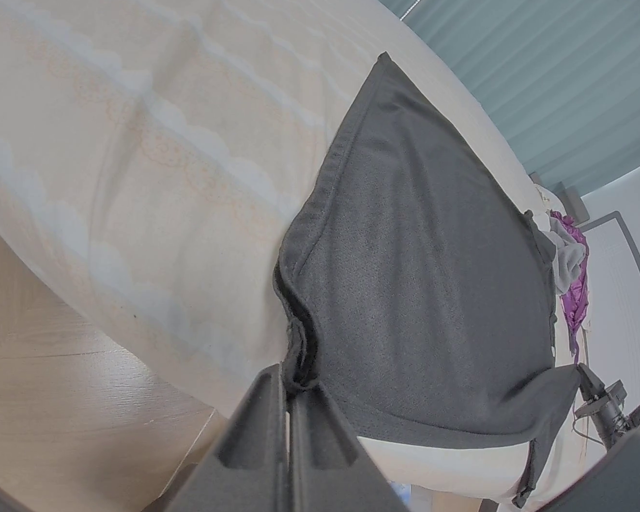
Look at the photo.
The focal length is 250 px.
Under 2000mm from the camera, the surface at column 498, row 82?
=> yes
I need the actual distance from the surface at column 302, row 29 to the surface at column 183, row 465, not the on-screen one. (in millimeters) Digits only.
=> 718
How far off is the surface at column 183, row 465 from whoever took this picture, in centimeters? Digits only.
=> 35.7
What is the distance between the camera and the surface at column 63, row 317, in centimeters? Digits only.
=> 30.5
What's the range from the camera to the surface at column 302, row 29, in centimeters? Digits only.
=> 21.9
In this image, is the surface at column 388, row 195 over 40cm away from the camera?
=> no
